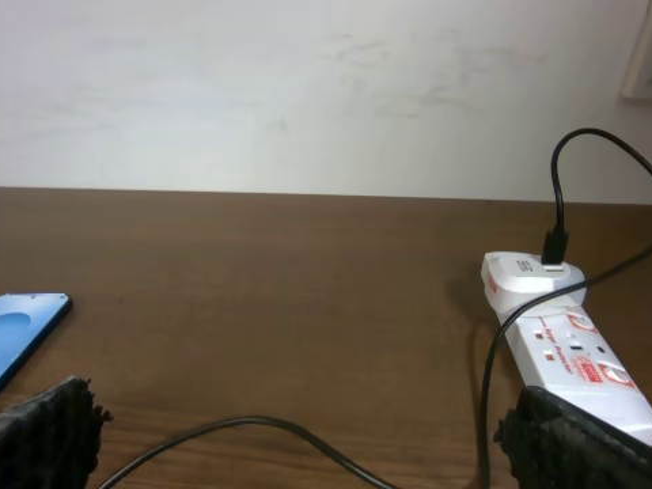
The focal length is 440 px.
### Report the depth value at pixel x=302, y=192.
Approximately 63.2 centimeters.

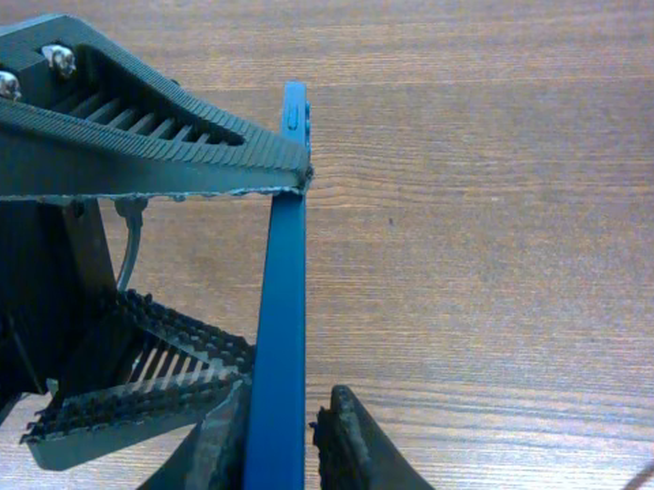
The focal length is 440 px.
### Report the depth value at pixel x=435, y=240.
Approximately 33.9 centimeters.

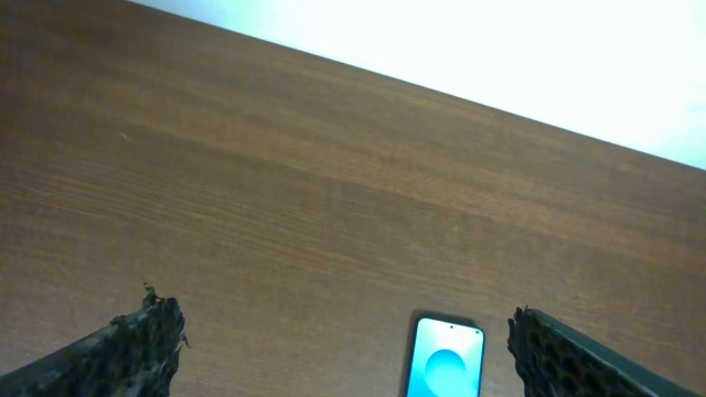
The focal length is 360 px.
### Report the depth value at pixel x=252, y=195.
Approximately 39.0 centimeters.

